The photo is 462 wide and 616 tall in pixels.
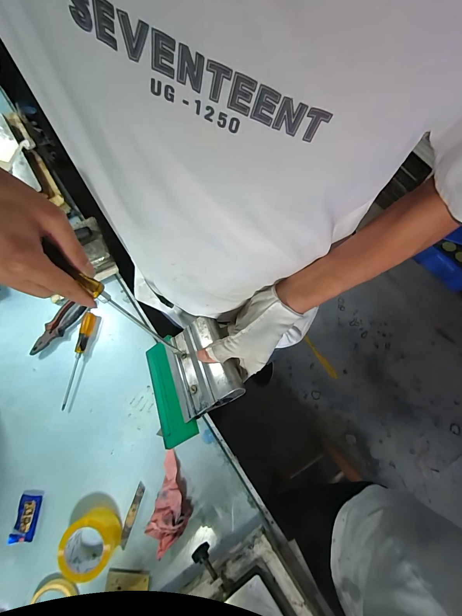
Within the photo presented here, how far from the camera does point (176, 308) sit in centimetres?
47.0

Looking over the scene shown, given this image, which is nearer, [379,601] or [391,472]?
[379,601]

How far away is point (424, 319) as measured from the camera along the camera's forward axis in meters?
1.489

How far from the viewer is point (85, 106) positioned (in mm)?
200

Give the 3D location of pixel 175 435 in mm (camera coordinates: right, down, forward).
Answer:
(-71, 164, 357)

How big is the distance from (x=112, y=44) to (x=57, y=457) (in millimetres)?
785

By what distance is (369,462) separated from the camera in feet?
4.273

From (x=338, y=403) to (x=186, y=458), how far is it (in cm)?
99.6

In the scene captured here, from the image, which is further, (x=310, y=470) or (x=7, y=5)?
(x=310, y=470)

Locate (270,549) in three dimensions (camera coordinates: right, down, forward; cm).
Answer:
(7.6, 47.4, 54.6)

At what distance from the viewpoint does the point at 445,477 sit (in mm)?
1255

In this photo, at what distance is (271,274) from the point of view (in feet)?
1.092

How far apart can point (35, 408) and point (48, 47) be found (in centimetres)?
74.4

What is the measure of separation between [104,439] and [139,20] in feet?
2.434

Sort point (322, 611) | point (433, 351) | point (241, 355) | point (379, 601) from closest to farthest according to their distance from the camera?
point (241, 355), point (379, 601), point (322, 611), point (433, 351)

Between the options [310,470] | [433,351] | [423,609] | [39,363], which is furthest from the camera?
[433,351]

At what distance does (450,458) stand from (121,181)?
1.745 meters

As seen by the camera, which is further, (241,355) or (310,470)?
(310,470)

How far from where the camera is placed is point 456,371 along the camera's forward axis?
1.427m

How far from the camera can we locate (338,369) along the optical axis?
1.451 meters

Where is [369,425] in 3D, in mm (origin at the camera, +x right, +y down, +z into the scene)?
(682, 581, 1373)

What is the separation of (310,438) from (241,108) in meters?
1.436

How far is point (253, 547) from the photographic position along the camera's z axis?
548 mm
